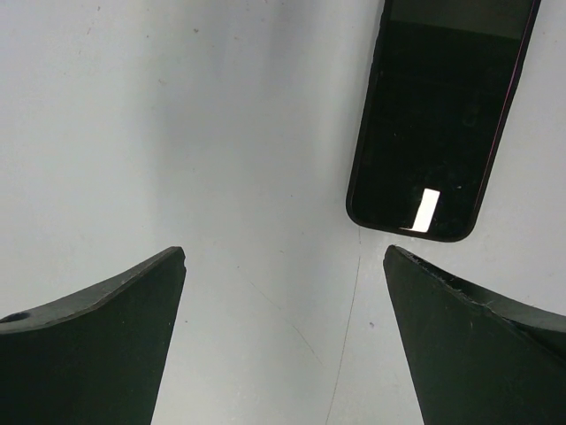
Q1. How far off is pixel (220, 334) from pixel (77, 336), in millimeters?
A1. 193 mm or so.

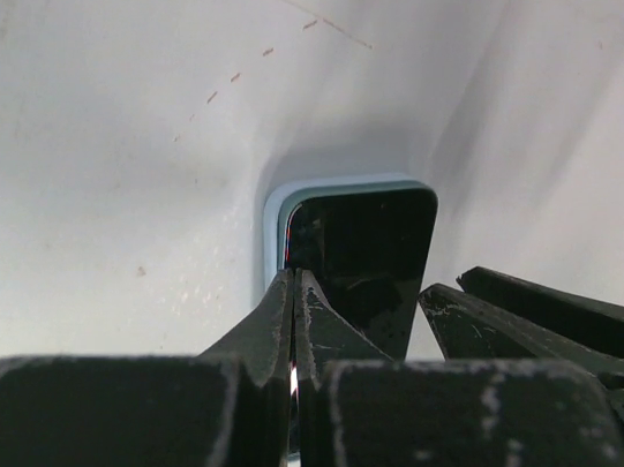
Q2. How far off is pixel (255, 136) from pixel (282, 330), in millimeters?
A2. 98 mm or so.

